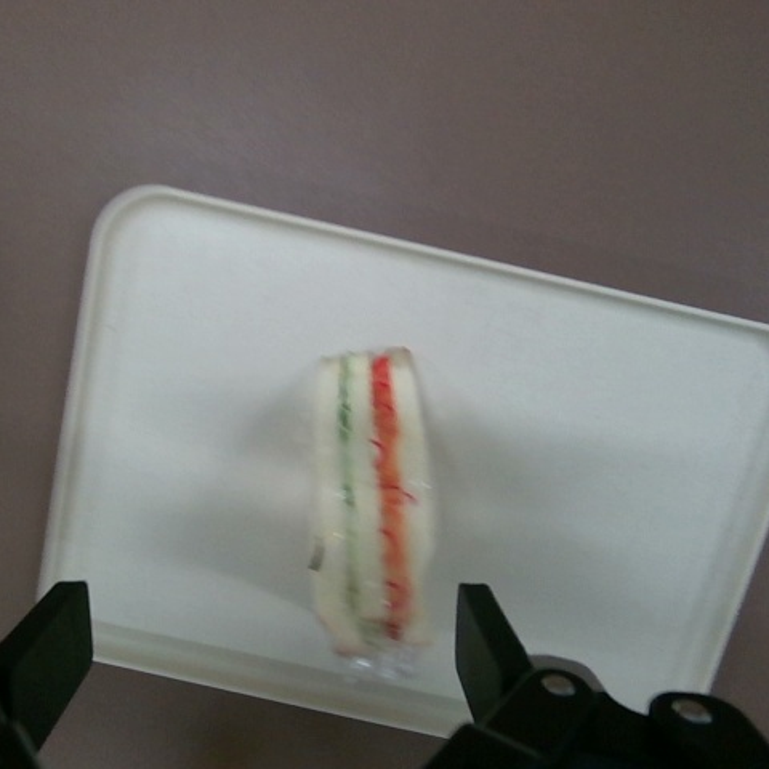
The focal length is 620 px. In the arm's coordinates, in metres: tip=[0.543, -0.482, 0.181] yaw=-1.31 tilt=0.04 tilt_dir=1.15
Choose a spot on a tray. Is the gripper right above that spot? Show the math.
Tray: pixel (194, 418)
Where the gripper would land: (311, 444)
Error right in the image ≈ -0.064 m
Error up in the image ≈ 0.013 m
Image right, in the arm's axes = (cos(yaw), sin(yaw)) = (cos(-1.31), sin(-1.31)) = (0.258, -0.966)
Image up, in the arm's axes = (-sin(yaw), cos(yaw)) = (0.966, 0.258)
Move = error right × image right + error up × image up = -0.064 × (0.258, -0.966) + 0.013 × (0.966, 0.258) = (-0.004, 0.065) m
Goal = tip + move = (0.543, -0.482) + (-0.004, 0.065) = (0.539, -0.417) m
Length of the move = √((-0.004)² + 0.065²) = 0.065 m
Lined up (within 0.02 m)? 0.065 ≥ 0.02, so no
